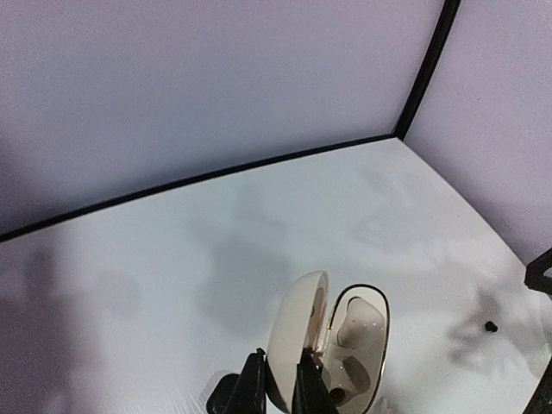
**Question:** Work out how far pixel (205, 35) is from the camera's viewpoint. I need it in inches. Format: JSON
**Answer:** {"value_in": 15.7}

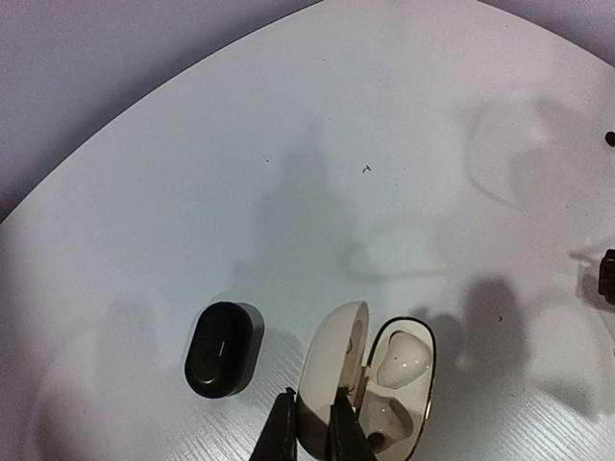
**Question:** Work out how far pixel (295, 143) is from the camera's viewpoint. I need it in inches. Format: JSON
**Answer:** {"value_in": 12.4}

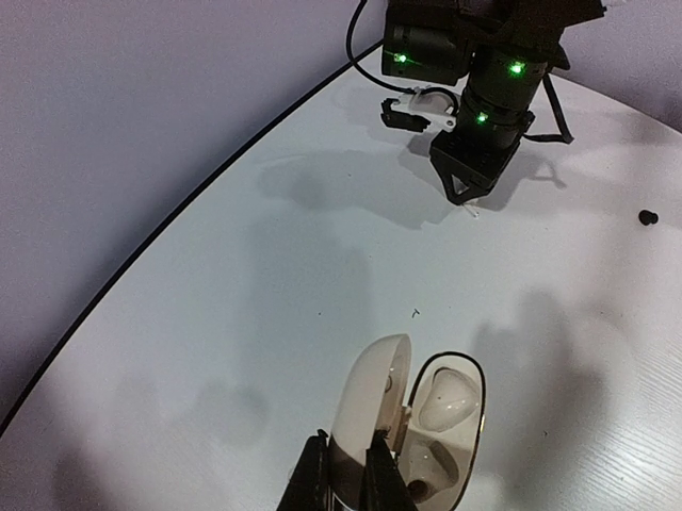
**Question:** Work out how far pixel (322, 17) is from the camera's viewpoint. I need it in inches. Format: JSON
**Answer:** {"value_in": 21.1}

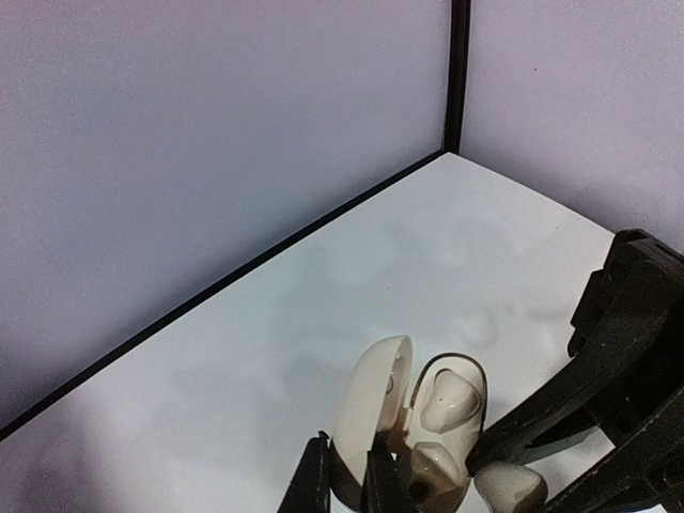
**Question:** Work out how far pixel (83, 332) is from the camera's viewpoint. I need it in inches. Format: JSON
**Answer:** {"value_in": 17.3}

